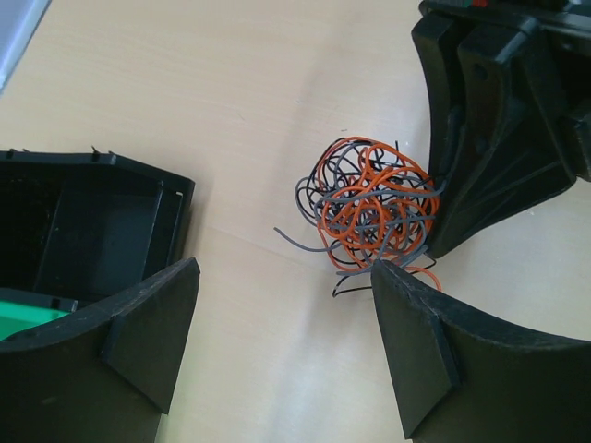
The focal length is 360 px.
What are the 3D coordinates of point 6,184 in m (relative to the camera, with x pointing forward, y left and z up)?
(0.317, 0.259, 0.038)

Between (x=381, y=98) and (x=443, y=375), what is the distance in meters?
0.286

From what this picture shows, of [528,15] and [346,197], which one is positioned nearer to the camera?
[528,15]

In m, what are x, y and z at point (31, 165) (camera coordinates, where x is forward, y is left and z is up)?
(0.299, 0.223, 0.051)

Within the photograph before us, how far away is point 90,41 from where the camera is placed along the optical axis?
424mm

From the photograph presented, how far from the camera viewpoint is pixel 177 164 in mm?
357

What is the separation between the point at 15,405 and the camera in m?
0.057

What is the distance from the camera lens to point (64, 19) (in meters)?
0.443

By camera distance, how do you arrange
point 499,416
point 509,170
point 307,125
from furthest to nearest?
point 307,125, point 509,170, point 499,416

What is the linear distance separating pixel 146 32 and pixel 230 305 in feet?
1.062

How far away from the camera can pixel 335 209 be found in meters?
0.196

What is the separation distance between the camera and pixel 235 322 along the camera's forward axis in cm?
30.8

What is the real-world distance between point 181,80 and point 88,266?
0.211 metres

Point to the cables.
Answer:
(374,208)

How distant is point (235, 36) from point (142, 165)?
183 mm

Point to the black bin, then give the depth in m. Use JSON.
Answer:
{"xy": [102, 222], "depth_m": 0.353}

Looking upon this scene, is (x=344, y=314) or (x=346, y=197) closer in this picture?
(x=346, y=197)

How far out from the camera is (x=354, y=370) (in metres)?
0.276

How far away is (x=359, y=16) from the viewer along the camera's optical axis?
1.127ft
